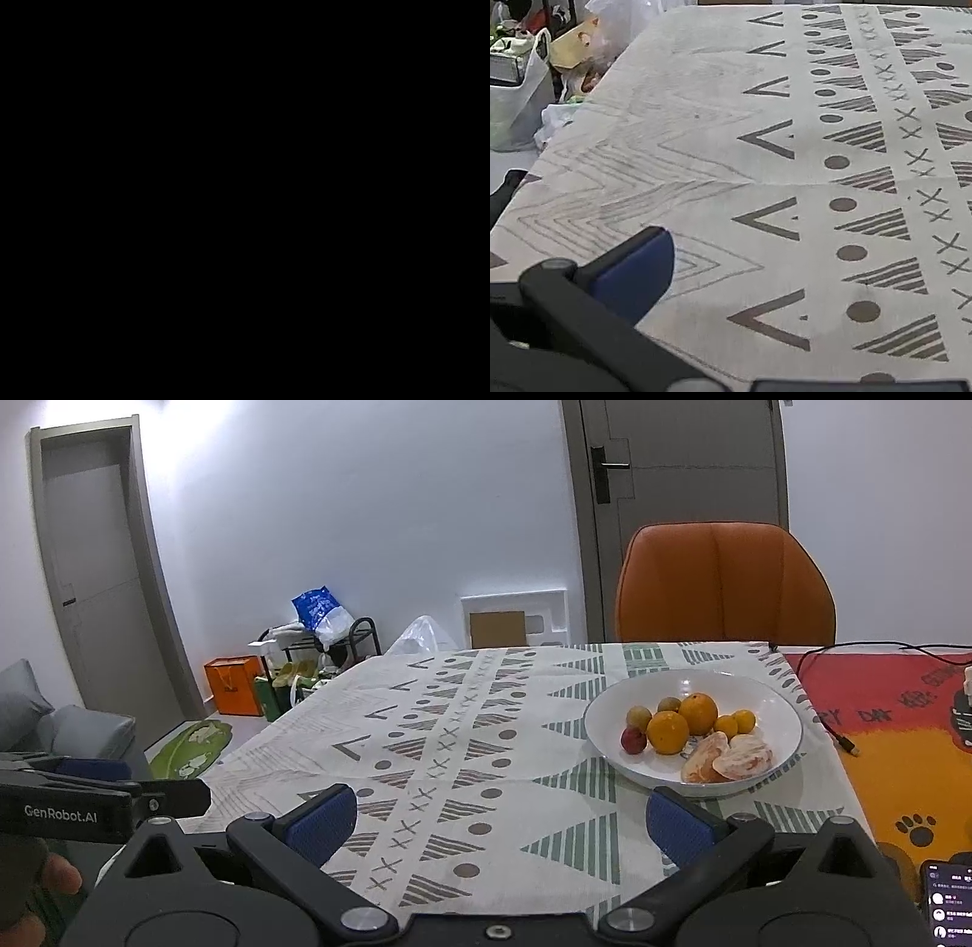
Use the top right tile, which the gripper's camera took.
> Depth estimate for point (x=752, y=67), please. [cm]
53.1 centimeters
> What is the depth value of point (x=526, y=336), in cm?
9.9 centimeters
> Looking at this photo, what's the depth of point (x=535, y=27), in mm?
1811 millimeters
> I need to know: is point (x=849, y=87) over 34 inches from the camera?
No
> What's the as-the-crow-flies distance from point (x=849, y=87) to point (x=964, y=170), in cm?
14.6 centimeters
